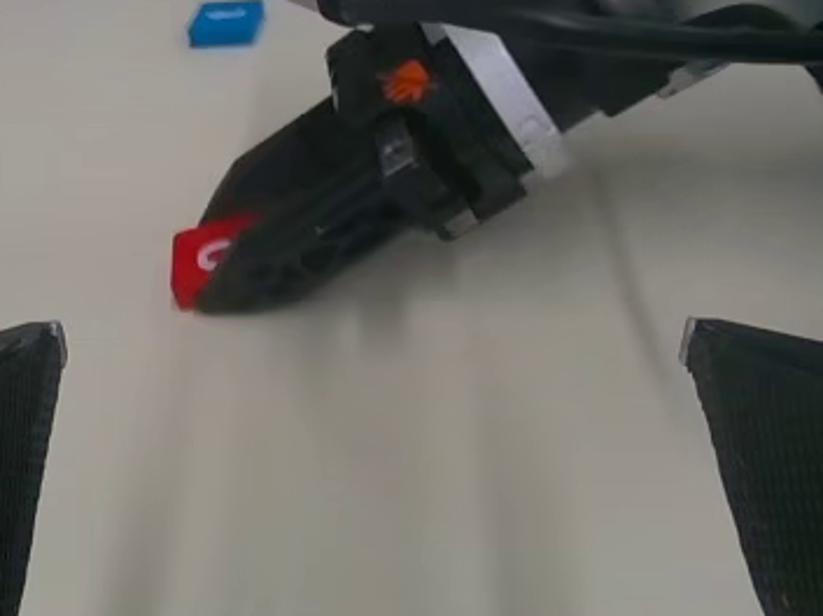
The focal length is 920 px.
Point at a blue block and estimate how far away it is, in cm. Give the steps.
Pixel: (224, 19)
Edge pixels: (190, 24), (262, 24)
Span in the image = 262 - 190 = 72 px
Physical span ≈ 3.5 cm
Distance from the camera = focal length × physical span / span in the image = 920 × 3.5 / 72 = 44.7 cm
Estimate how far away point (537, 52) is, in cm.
22.8
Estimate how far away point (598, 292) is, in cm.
26.9
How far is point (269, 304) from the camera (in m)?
0.284
